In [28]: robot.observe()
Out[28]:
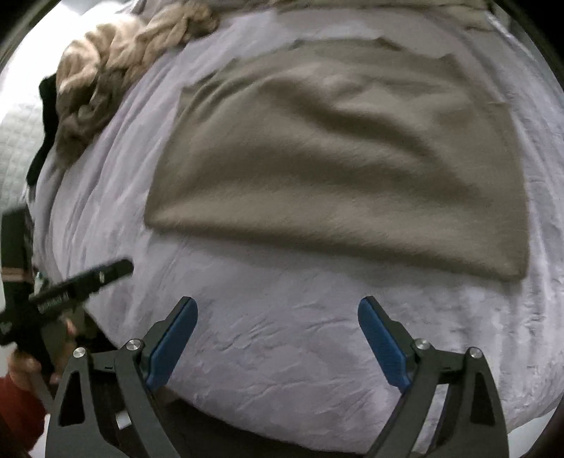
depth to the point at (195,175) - 21.4 cm
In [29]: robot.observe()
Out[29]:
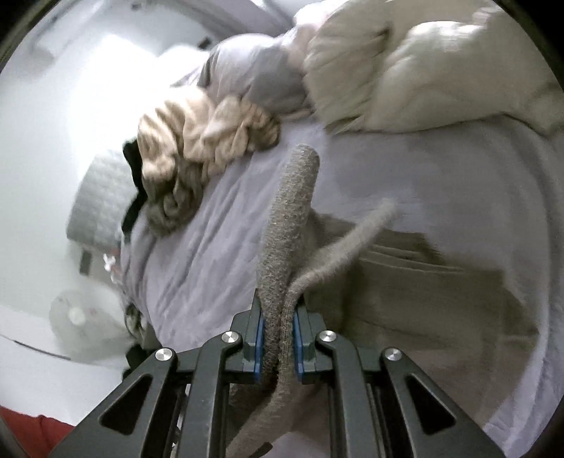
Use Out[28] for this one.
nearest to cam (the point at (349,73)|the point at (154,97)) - The point at (349,73)
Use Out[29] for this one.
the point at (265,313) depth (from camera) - 9.7 cm
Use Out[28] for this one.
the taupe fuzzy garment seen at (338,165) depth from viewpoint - 16.7 cm
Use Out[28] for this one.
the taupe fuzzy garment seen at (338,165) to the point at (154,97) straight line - 37.1 cm
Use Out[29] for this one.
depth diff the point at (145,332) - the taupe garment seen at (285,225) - 92.3 cm
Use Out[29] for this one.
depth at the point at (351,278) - 24.6 cm
